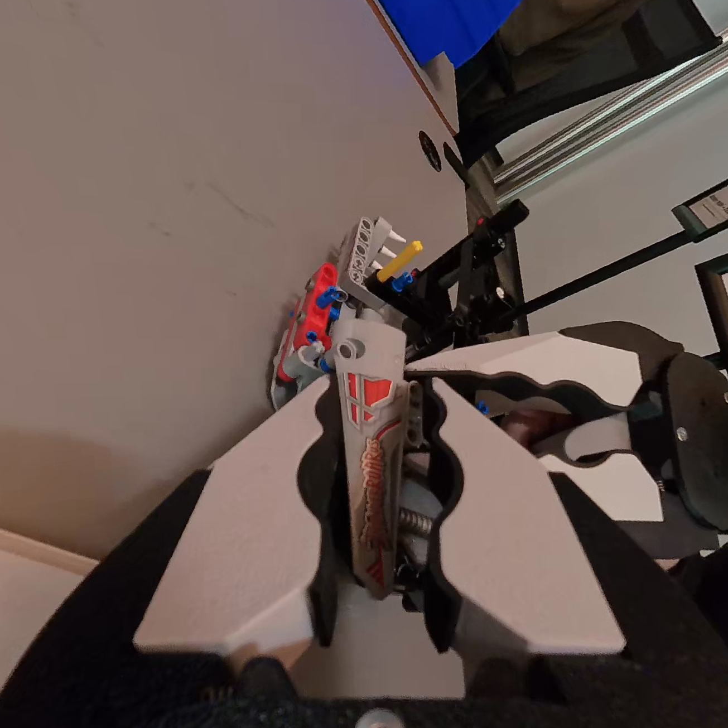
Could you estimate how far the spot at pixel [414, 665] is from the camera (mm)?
183 mm
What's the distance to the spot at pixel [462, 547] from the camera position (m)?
0.073 m
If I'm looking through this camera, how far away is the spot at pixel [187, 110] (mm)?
200 mm
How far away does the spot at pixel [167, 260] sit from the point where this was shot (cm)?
16.5 cm
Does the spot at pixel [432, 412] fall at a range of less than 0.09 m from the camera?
Nope
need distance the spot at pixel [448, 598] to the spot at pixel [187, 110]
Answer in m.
0.208 m
